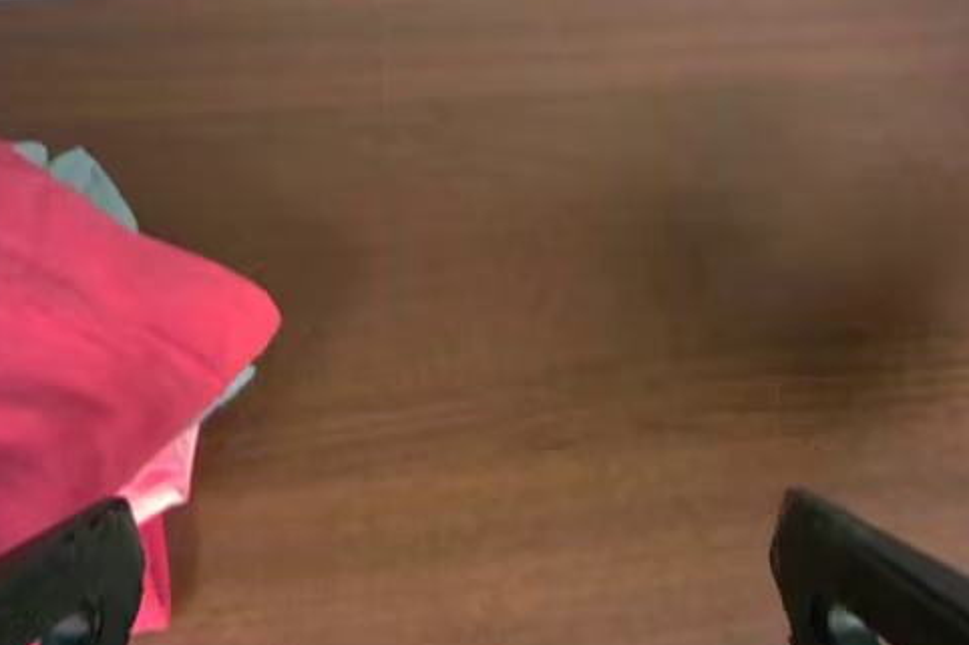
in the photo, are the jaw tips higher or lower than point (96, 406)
Lower

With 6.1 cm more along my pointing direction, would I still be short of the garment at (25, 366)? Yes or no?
Yes

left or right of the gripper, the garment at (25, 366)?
Left

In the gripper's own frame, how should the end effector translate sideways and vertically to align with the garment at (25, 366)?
16.5 cm left, 5.8 cm down

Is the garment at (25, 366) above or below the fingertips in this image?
Above

